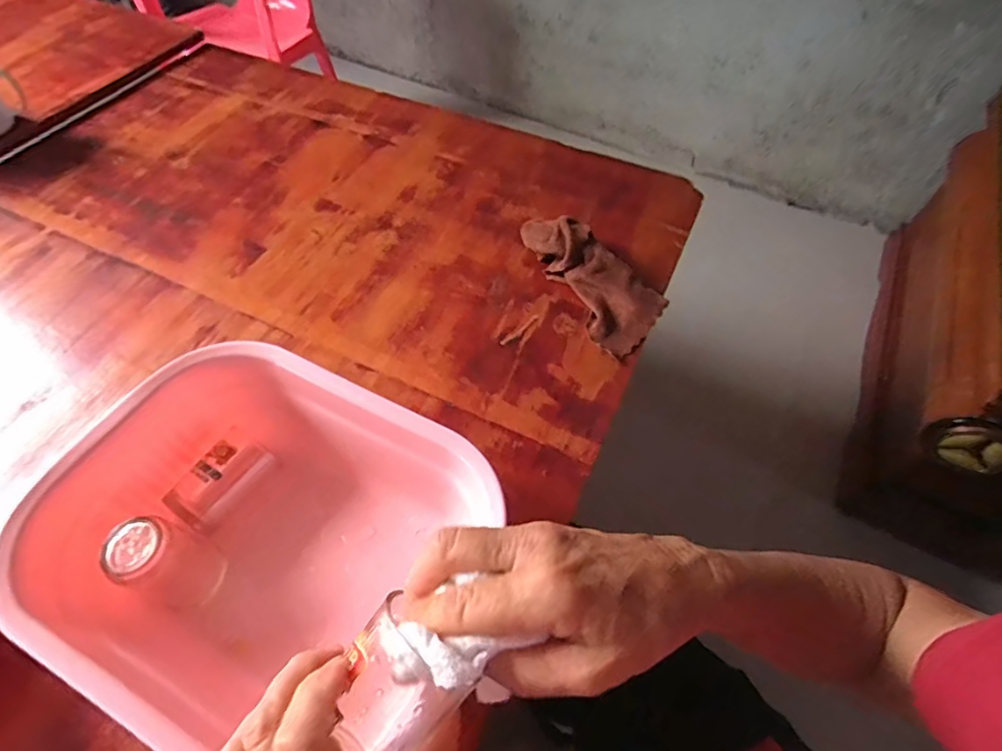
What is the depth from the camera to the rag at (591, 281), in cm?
60.8
